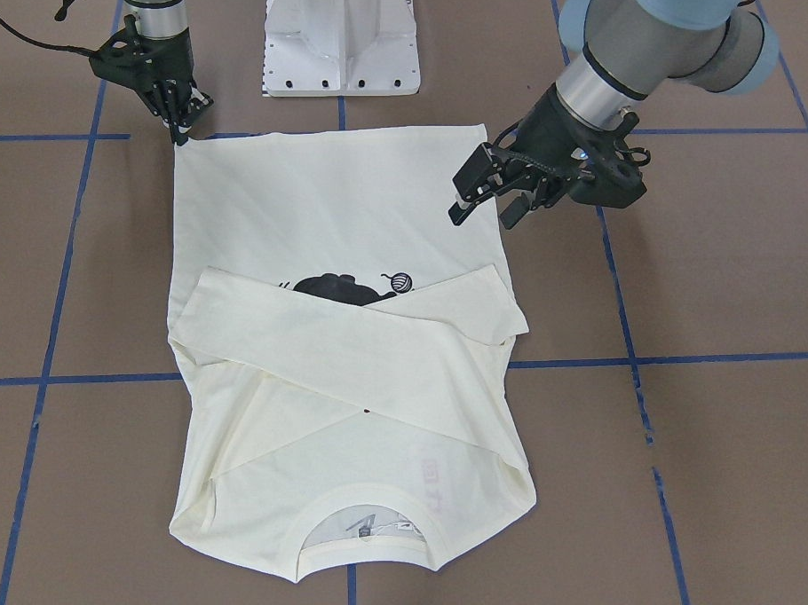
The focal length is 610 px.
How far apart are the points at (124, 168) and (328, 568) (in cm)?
66.3
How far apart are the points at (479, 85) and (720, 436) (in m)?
0.665
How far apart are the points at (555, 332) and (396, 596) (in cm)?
40.8
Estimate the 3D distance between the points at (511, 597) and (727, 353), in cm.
45.9
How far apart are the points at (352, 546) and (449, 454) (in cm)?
16.3
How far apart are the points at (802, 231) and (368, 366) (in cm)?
71.9
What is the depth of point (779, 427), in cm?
83.0
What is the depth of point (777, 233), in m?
0.962
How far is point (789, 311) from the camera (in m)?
0.905
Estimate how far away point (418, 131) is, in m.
1.001
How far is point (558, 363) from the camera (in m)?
0.853
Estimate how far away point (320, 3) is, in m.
0.949
